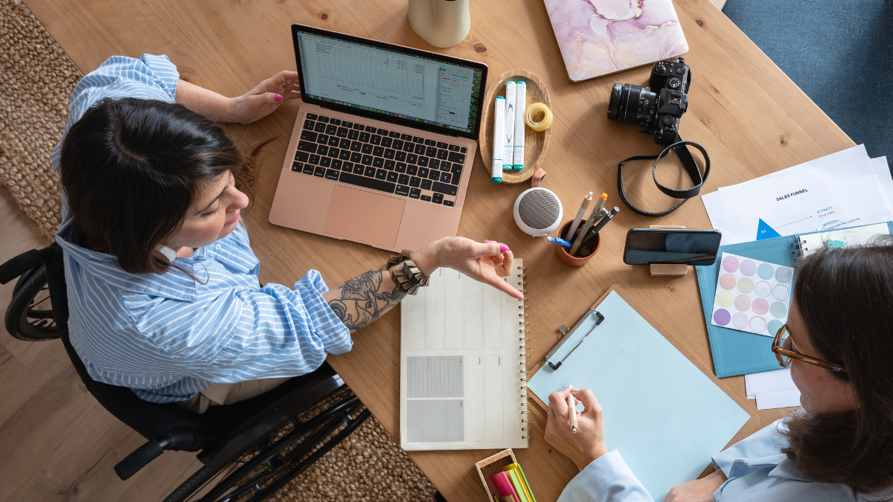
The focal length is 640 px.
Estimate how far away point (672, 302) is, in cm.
101.8
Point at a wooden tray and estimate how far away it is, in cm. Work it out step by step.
Position in the image: (530, 134)
Opposite edges: (513, 183), (518, 70)
Apparent size = √((518 - 513)² + (183 - 70)²) = 113 px
Actual size ≈ 19.1 cm
Depth = focal length × actual size / apparent size = 640 × 19.1 / 113 = 108.2 cm
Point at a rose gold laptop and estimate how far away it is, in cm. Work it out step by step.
Position in the image: (379, 140)
Opposite edges: (357, 240), (398, 45)
Apparent size = √((398 - 357)² + (240 - 45)²) = 199 px
Actual size ≈ 32.7 cm
Depth = focal length × actual size / apparent size = 640 × 32.7 / 199 = 105.2 cm
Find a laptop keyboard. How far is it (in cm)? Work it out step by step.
Position in the image: (379, 160)
Opposite edges: (298, 142), (461, 178)
Apparent size = √((461 - 298)² + (178 - 142)²) = 167 px
Actual size ≈ 27.6 cm
Depth = focal length × actual size / apparent size = 640 × 27.6 / 167 = 105.8 cm
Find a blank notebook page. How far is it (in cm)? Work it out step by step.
Position in the image: (461, 365)
Opposite edges: (459, 448), (463, 276)
Apparent size = √((463 - 459)² + (448 - 276)²) = 172 px
Actual size ≈ 26.7 cm
Depth = focal length × actual size / apparent size = 640 × 26.7 / 172 = 99.3 cm
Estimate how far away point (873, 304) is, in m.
0.77
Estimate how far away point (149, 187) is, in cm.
81.3
